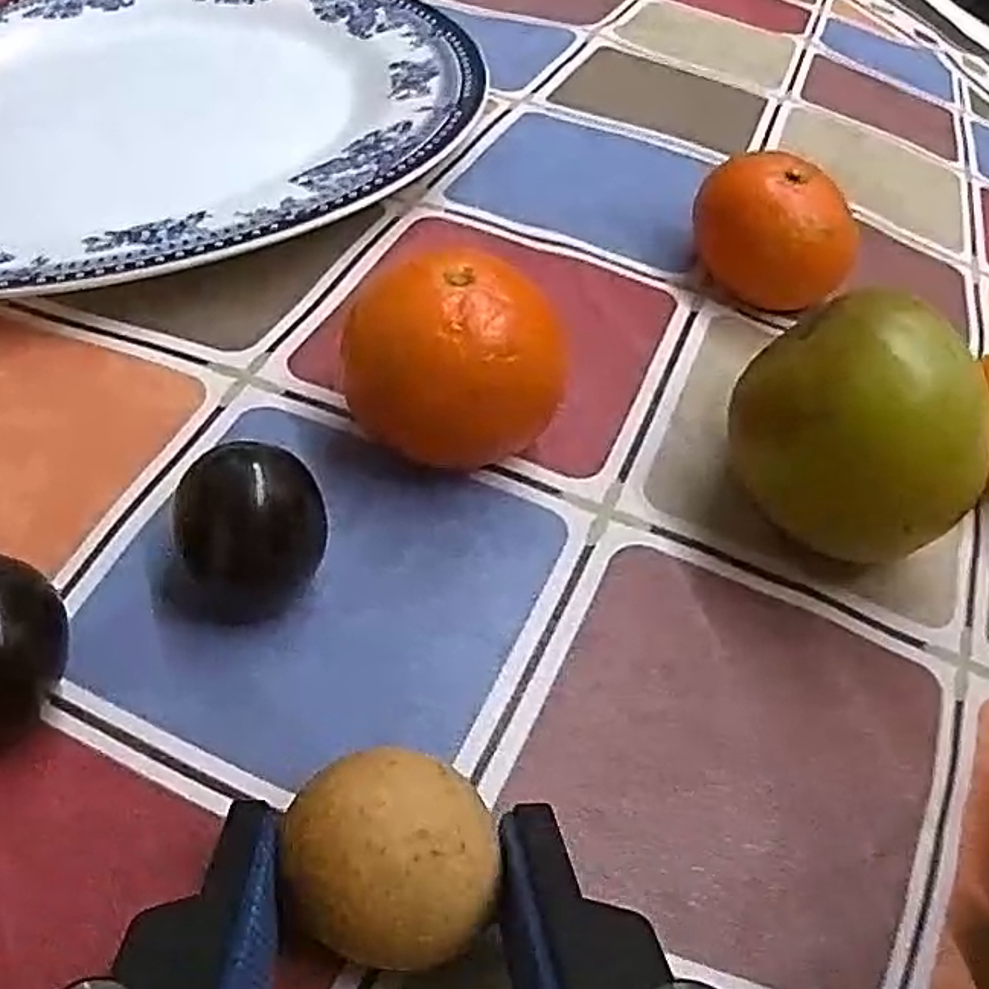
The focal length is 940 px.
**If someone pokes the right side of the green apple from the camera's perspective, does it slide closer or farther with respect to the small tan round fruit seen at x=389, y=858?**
closer

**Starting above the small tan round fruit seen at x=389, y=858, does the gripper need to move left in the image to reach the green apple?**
no

